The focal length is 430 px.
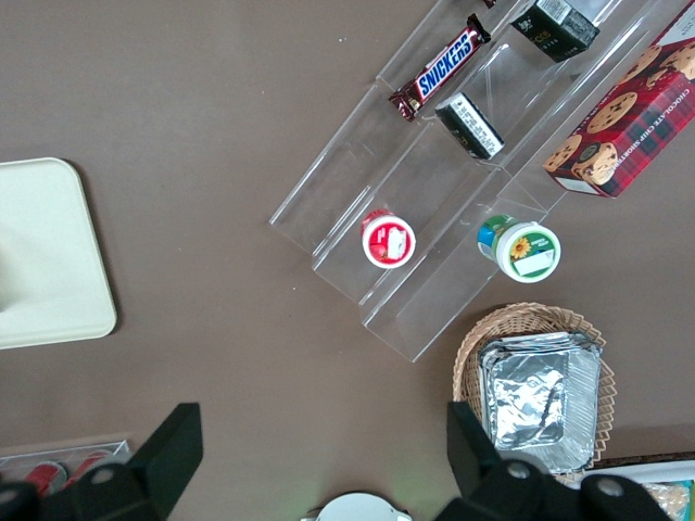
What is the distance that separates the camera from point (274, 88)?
0.555 metres

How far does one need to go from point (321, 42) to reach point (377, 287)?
32.4 cm

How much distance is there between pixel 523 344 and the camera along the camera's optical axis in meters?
0.601

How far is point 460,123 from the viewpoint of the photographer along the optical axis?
1.346 feet

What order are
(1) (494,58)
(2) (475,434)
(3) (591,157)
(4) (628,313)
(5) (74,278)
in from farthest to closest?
(4) (628,313) → (5) (74,278) → (1) (494,58) → (3) (591,157) → (2) (475,434)

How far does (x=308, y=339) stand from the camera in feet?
2.114

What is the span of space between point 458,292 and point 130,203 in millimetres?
456

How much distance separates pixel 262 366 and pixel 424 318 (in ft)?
0.841

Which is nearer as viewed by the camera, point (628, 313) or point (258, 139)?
point (258, 139)

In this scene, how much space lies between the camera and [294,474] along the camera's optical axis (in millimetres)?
702

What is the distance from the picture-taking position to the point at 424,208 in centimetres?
60.2

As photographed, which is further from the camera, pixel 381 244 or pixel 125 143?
pixel 125 143

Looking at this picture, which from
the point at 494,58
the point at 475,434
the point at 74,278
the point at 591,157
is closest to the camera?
the point at 475,434

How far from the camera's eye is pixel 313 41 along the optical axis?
0.544 meters

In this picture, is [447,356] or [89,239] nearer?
[89,239]

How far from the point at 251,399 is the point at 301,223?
289 mm

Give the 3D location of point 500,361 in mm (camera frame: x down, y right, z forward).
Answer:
(145, 201, 596)

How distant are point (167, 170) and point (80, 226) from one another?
0.459 feet

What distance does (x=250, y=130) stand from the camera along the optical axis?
56.7 centimetres

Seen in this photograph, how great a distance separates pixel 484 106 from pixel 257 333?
448 millimetres

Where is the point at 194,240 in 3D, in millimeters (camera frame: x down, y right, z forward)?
(-24, -222, 600)

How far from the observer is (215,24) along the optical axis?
1.751 ft

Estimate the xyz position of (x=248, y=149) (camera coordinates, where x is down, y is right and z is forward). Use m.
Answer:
(-0.144, -0.141, 0.573)
